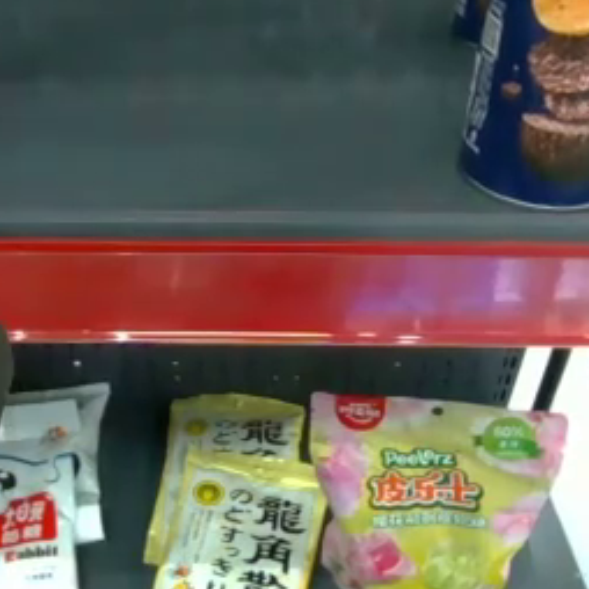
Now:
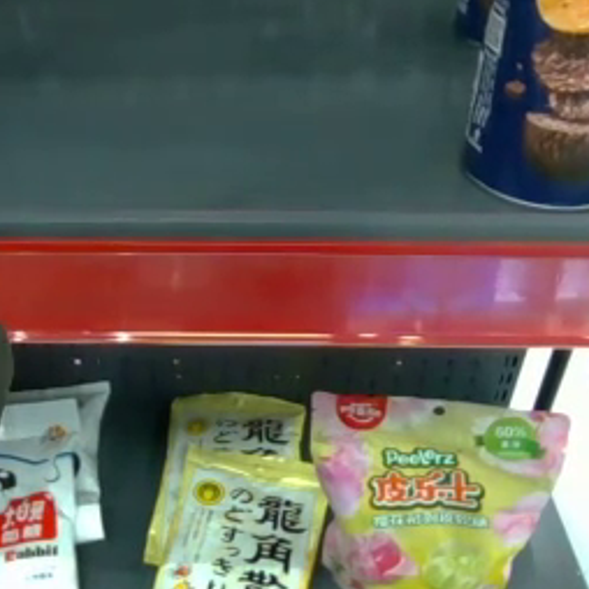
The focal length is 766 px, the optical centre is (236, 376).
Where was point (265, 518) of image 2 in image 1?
[264, 518]
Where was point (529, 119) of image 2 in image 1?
[526, 120]
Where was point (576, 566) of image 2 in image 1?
[575, 568]
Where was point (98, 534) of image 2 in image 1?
[98, 534]
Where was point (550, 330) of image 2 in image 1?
[549, 329]
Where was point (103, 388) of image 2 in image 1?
[102, 389]
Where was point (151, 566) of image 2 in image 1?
[151, 567]
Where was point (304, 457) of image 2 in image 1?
[303, 458]
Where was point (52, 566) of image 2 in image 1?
[52, 567]
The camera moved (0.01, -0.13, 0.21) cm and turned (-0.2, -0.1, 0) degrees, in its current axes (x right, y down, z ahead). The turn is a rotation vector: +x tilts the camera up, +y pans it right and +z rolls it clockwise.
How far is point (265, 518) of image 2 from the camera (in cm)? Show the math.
Same point in image 1: (264, 518)
Lens distortion: small
Corrected for the turn = (264, 518) rotated by (0.2, 0.1, 0) degrees = (265, 515)
Parallax in y = 515 - 518 = -3 px, too small to triangulate
Depth ≈ 69.3 cm
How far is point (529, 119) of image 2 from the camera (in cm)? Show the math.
Same point in image 1: (526, 120)
Lens distortion: small
Corrected for the turn = (526, 120) rotated by (0.2, 0.1, 0) degrees = (528, 117)
Parallax in y = 117 - 119 = -2 px, too small to triangulate
Depth ≈ 27.5 cm
